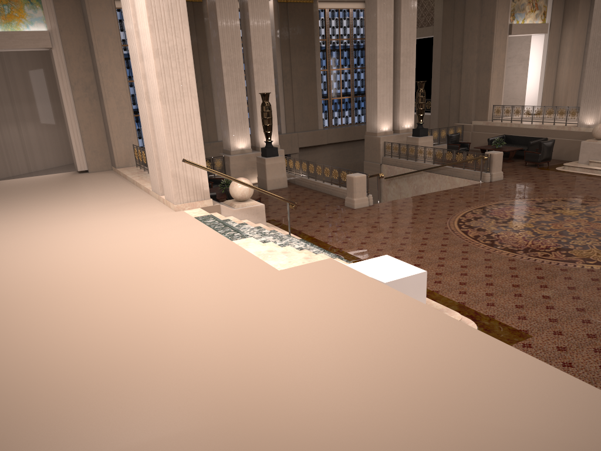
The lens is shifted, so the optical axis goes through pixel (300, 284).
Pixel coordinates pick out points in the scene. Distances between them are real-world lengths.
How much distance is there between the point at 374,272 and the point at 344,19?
2227 centimetres

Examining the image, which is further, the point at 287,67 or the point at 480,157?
the point at 287,67

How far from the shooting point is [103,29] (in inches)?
520

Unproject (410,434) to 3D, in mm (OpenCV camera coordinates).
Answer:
(725, 984, 3408)

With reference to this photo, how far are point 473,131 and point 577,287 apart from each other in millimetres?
14847

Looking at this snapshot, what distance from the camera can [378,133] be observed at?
62.5 ft

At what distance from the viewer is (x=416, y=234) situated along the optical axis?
35.4ft

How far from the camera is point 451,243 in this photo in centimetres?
1006

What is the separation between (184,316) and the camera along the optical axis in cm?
532

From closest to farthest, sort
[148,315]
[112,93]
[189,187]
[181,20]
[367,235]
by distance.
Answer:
[148,315]
[181,20]
[189,187]
[367,235]
[112,93]

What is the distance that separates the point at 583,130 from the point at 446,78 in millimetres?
6853

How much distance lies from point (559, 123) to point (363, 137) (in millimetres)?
10147

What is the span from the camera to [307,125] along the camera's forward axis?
983 inches

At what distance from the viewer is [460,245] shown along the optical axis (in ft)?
32.6

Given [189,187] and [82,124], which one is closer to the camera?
[189,187]

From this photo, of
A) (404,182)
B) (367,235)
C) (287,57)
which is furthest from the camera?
(287,57)

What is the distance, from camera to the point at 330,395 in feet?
12.7

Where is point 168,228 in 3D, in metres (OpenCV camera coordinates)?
(-2.20, -0.95, 8.62)

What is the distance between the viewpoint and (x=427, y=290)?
800 cm

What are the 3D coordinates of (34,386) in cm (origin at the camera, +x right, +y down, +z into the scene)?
(-217, 83, 422)

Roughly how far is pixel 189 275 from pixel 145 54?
16.1ft

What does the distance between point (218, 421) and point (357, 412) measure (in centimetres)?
99

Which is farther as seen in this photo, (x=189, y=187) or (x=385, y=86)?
(x=385, y=86)
